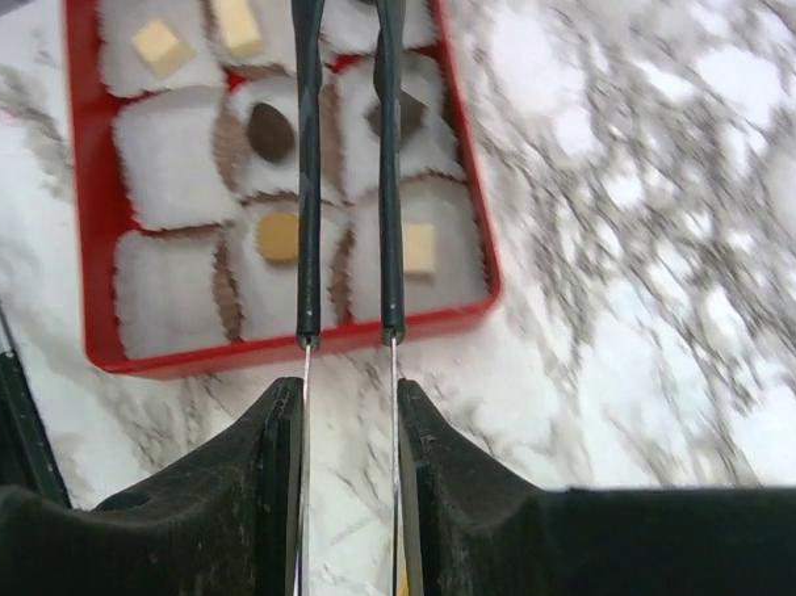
[INFO] the red box @ (205,355) offset from gripper (L/R) (centimetres): 7 left
[INFO] the red box @ (205,355) along-axis offset from the jaw tips (centimetres): 7
